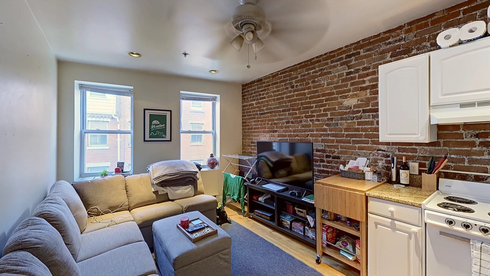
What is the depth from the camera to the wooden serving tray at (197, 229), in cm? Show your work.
Opposite edges: (176, 224), (217, 232)
True size across the line of sight ≈ 39.4 cm
Size in the image = sqrt((217 - 176)^2 + (232 - 224)^2) = 42 px
Focal length ≈ 200 px
Depth = focal length * true size / size in the image = 200 * 39.4 / 42 = 187.6 cm
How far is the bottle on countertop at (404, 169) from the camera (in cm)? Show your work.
Opposite edges: (404, 156), (404, 185)
True size across the line of sight ≈ 28.6 cm
Size in the image = 185 - 156 = 29 px
Depth = focal length * true size / size in the image = 200 * 28.6 / 29 = 197.2 cm
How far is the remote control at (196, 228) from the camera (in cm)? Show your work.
Opposite edges: (186, 231), (206, 224)
True size across the line of sight ≈ 21.2 cm
Size in the image = sqrt((206 - 186)^2 + (231 - 224)^2) = 21 px
Depth = focal length * true size / size in the image = 200 * 21.2 / 21 = 201.9 cm
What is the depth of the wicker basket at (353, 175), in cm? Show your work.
Opposite edges: (339, 173), (364, 176)
True size across the line of sight ≈ 28.3 cm
Size in the image = sqrt((364 - 339)^2 + (176 - 173)^2) = 25 px
Depth = focal length * true size / size in the image = 200 * 28.3 / 25 = 226.4 cm
